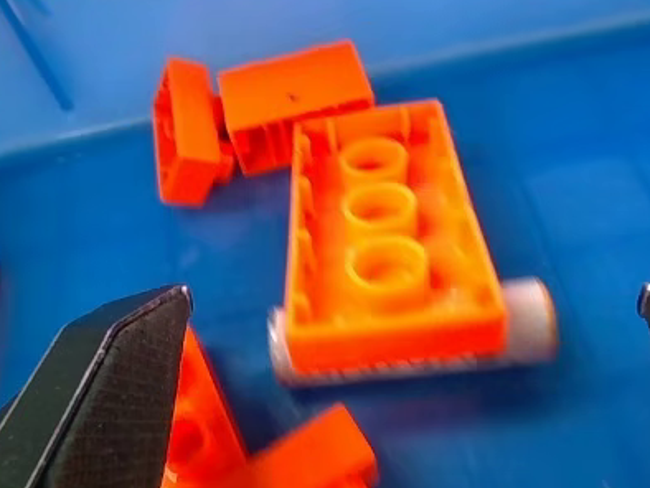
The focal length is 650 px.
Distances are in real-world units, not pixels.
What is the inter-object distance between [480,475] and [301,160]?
7.2cm

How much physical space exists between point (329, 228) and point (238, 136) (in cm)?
3.8

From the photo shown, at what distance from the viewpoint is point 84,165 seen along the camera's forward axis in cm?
17.3

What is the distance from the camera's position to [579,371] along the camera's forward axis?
0.12m

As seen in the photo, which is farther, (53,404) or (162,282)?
(162,282)

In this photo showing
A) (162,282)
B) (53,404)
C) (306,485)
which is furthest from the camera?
(162,282)

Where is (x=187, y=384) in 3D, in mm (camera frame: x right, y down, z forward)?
(-26, 27, 124)

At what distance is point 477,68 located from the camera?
174 millimetres

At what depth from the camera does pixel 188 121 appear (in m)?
0.15

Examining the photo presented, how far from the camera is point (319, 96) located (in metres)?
0.15

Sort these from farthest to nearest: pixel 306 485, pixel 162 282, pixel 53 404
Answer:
pixel 162 282
pixel 306 485
pixel 53 404

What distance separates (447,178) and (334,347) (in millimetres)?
43

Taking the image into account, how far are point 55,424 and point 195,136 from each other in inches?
3.92

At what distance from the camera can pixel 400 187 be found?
0.13 metres

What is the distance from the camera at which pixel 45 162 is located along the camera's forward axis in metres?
0.18

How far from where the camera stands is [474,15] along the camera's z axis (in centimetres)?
17.0

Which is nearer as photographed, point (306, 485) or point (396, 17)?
point (306, 485)

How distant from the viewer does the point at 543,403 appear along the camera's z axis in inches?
4.71

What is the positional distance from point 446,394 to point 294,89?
0.255 feet

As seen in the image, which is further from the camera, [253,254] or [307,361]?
[253,254]

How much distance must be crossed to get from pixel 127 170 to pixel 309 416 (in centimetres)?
8.4

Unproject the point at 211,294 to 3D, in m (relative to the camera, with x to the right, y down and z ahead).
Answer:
(-0.025, 0.011, 0.143)

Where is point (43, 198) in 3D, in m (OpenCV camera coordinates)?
(-0.074, -0.012, 0.169)
